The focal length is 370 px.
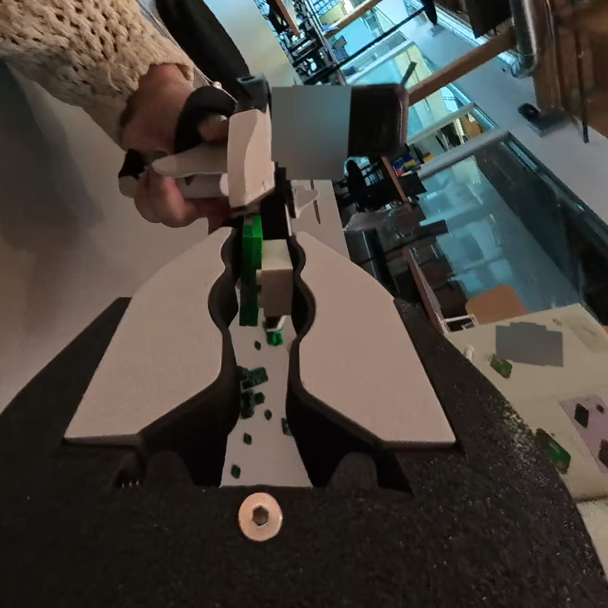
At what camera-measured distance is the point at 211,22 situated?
0.520 m

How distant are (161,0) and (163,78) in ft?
1.299

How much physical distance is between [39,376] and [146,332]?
2.2 centimetres

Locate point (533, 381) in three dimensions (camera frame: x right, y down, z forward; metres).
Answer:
(0.245, 0.079, 0.448)

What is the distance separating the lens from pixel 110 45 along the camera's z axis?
20.0cm

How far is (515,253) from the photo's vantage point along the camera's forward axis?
15.032 feet

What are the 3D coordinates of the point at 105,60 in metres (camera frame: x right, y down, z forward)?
(-0.126, -0.154, 0.203)

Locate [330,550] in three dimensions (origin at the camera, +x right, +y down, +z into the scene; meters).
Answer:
(0.003, 0.030, 0.051)

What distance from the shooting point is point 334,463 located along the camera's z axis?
76mm

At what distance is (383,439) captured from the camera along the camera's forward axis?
6.8cm

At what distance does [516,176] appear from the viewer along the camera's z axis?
5.085 metres

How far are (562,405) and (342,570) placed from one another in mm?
460

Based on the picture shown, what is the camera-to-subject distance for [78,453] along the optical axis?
60mm

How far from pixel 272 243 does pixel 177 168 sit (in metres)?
0.073

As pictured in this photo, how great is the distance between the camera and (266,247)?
0.403 ft

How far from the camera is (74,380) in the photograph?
7.0cm
